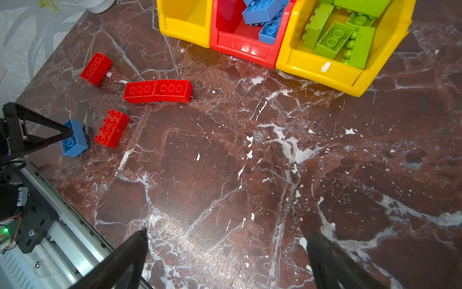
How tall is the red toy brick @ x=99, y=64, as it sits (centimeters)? 2.4 cm
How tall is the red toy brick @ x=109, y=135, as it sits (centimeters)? 2.4 cm
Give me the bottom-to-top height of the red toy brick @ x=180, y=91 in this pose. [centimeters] 2.4 cm
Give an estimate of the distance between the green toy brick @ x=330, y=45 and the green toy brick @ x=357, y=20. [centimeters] 6.1 cm
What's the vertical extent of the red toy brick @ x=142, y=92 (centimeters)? 2.4 cm
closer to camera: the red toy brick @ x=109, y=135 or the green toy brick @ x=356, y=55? the green toy brick
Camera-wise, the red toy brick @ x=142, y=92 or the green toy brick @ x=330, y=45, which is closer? the green toy brick
